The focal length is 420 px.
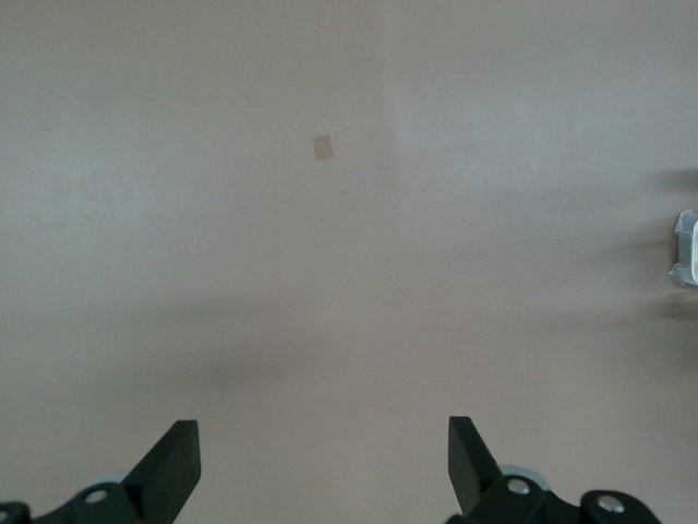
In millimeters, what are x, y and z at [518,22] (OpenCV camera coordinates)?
(217, -319, 546)

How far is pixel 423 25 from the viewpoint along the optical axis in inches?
21.53

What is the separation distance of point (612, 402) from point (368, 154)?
0.50 meters

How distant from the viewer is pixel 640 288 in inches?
23.26

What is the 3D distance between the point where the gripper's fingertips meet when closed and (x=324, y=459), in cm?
50.8

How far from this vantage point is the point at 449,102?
22.01 inches

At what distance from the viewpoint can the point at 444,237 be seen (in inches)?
22.87

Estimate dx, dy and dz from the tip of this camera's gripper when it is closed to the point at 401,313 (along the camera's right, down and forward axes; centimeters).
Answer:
(8.0, 0.4, 43.0)

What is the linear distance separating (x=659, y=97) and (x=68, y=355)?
890 mm

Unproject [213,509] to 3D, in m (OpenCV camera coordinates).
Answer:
(-0.209, 0.364, 0.629)

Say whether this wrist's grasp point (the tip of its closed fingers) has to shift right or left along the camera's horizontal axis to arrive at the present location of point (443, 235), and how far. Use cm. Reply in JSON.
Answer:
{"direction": "right", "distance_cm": 13.5}

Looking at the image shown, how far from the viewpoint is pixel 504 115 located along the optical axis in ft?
1.84

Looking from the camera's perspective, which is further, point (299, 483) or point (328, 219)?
point (299, 483)

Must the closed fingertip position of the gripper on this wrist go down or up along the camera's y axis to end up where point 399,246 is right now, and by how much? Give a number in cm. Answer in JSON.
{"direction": "up", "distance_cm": 9.0}

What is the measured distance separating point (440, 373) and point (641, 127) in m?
0.43

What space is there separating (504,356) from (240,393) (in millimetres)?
382

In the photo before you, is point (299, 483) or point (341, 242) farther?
point (299, 483)

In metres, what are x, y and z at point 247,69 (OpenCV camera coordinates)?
(-0.139, -0.260, 0.553)

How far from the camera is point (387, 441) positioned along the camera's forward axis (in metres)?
0.62

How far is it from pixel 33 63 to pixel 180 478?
64.7 centimetres

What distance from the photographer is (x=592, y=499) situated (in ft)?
0.32

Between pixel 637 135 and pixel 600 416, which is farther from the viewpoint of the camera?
pixel 600 416

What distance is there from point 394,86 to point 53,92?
1.481 feet

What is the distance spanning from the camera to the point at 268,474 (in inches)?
24.52

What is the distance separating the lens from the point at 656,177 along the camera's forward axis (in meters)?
0.57
